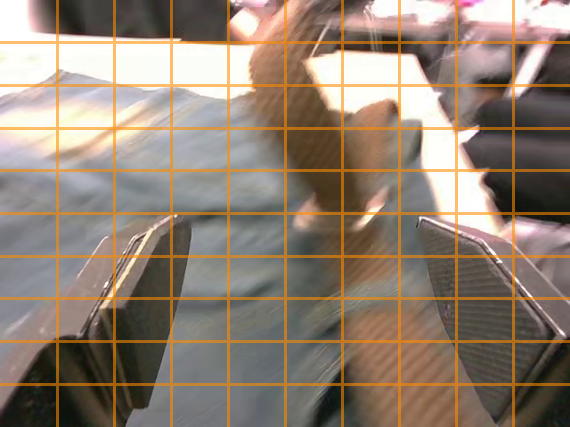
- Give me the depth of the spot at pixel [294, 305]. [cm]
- 18.0 cm
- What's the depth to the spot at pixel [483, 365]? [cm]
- 7.3 cm
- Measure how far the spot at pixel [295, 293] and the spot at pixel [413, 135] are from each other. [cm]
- 16.8 cm
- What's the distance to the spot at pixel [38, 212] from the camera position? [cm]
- 22.4 cm
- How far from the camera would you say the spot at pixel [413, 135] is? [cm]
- 27.5 cm
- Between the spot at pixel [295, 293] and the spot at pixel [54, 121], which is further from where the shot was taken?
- the spot at pixel [54, 121]
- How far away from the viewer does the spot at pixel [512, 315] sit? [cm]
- 6.5 cm
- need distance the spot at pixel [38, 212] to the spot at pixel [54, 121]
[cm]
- 15.4 cm
